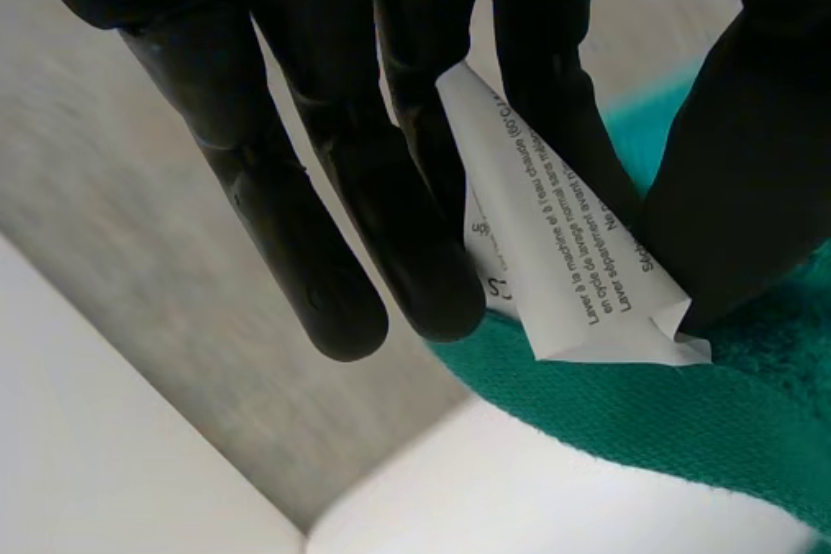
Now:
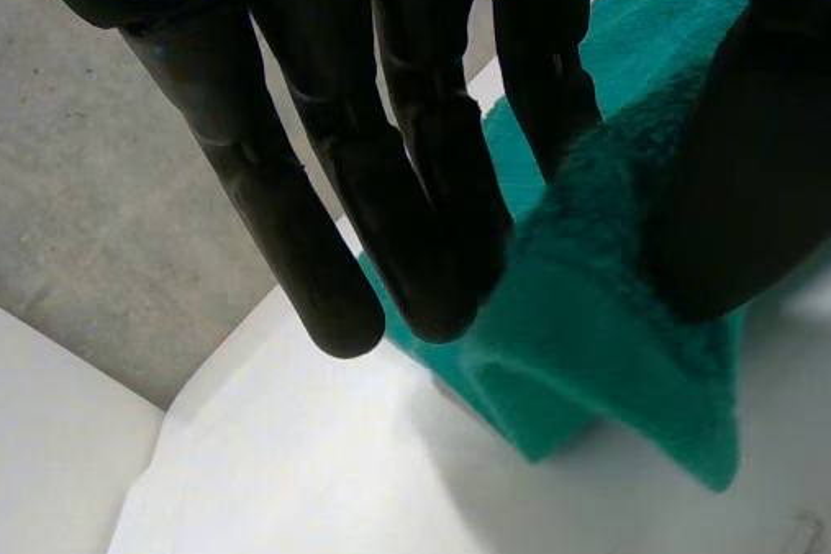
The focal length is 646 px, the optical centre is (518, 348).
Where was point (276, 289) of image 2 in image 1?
[411, 452]
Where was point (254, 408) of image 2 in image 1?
out of view
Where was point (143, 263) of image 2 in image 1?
[315, 416]
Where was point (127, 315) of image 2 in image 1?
[293, 454]
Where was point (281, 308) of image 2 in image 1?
[422, 485]
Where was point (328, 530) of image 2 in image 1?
out of view
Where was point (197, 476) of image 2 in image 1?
out of view
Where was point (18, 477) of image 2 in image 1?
out of view
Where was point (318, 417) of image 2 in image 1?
out of view
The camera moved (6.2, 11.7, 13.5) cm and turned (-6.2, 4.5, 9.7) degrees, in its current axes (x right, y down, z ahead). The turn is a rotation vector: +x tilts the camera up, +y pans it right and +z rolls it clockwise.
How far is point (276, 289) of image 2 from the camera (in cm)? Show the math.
In image 1: (411, 452)
Lens distortion: small
With the camera's turn undone = (411, 452) rotated by (6.2, -4.5, -9.7) degrees = (373, 403)
Shift in y = 403 - 289 = 114 px
Pixels from centre = 403 - 348 = 55 px
Depth = (focal length * move down - pixels from centre * move ahead) / shift = (646 * 11.7 - 55 * 13.5) / 114 = (7558.2 - 742.5) / 114 = 6815.7 / 114 = 59.8 cm
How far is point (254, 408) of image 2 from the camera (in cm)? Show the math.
In image 1: out of view, so can't triangulate
Depth ~ 36.5 cm
